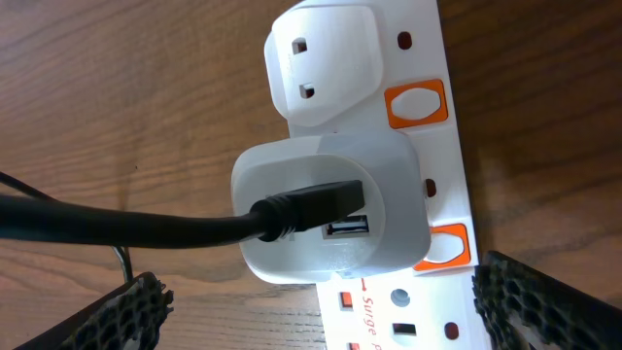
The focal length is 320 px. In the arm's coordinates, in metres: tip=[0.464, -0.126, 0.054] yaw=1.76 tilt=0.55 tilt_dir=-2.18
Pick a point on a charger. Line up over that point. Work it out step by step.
Charger: at (374, 243)
Going straight down, the gripper lands at: (317, 279)
Error right in the picture ≈ 0.018 m
Error up in the picture ≈ 0.015 m
Picture right, in the arm's axes = (cos(yaw), sin(yaw)) = (cos(1.76), sin(1.76)) = (-0.188, 0.982)
Picture up, in the arm's axes = (-sin(yaw), cos(yaw)) = (-0.982, -0.188)
Move = error right × picture right + error up × picture up = 0.018 × (-0.188, 0.982) + 0.015 × (-0.982, -0.188) = (-0.018, 0.015) m
Goal = tip + move = (0.464, -0.126) + (-0.018, 0.015) = (0.446, -0.111) m
Length of the move = √((-0.018)² + 0.015²) = 0.023 m
Lined up already (within 0.02 m)? 0.023 ≥ 0.02, so no
